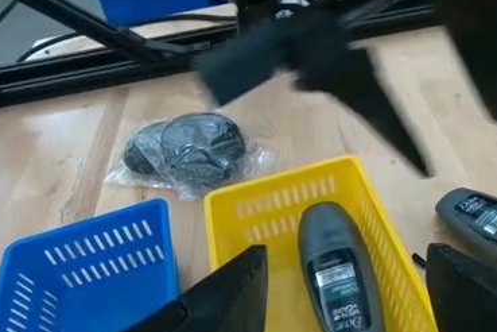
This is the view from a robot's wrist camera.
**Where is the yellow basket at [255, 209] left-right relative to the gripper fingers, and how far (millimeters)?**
Left: 47 millimeters

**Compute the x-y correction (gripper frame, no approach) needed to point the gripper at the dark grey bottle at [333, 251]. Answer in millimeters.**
Right: 7 millimeters, down: 81 millimeters

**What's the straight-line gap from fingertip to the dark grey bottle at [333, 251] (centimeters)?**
~17.3 centimeters

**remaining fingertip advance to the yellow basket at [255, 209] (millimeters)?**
~198 millimeters

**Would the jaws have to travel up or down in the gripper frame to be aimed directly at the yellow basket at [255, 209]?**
Down

